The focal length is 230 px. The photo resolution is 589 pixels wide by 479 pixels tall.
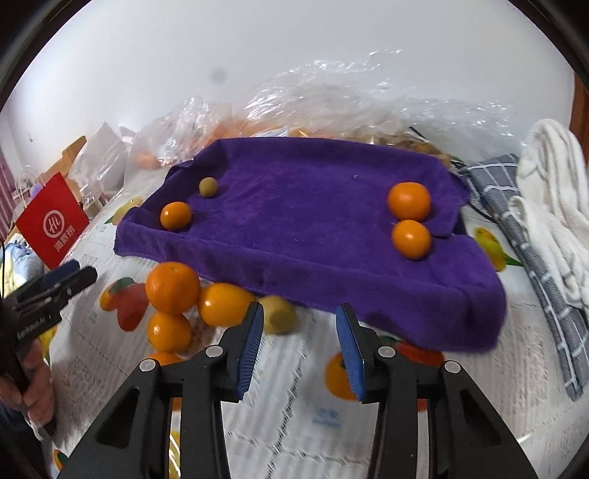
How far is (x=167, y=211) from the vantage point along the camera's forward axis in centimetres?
20.9

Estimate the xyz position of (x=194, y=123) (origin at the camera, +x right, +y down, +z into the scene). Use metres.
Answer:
(-0.182, -0.221, 0.318)

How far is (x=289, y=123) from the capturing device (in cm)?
30.8

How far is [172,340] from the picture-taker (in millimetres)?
128

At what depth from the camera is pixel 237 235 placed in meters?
0.211

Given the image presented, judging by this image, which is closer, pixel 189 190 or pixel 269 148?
pixel 189 190

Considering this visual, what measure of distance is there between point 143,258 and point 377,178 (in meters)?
0.292

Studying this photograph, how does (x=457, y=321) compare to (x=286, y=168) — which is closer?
(x=457, y=321)

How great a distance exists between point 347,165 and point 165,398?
0.294 metres

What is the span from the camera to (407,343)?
0.439 feet

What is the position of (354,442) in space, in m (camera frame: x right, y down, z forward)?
(0.033, 0.114, 0.096)

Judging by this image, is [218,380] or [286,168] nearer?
[218,380]

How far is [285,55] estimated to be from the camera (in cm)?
28.9

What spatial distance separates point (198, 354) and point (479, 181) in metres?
0.321

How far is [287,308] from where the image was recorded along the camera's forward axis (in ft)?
0.472

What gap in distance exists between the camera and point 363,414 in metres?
0.108

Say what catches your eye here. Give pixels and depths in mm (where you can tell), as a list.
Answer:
- white cloth (552,206)
- purple towel (313,221): 216 mm
- grey checked cloth (515,228)
- small green fruit (208,187): 251 mm
- yellow-green fruit (278,315): 141 mm

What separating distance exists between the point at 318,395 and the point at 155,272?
0.133 meters
